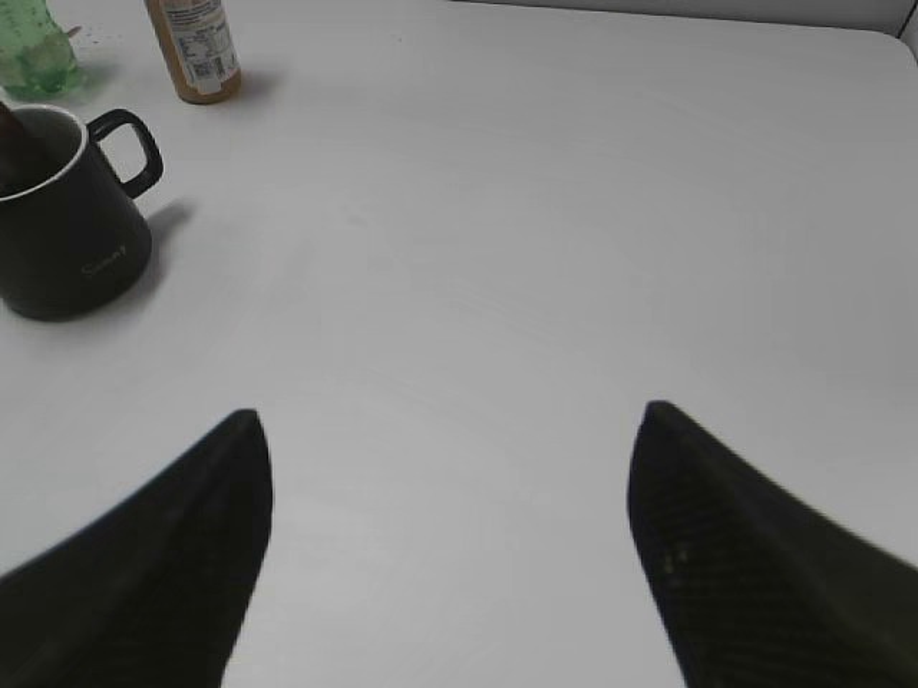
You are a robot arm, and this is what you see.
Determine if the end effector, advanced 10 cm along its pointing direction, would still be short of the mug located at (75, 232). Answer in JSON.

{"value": true}

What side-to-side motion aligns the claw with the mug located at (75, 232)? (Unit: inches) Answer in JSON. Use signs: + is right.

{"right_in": -7.6}

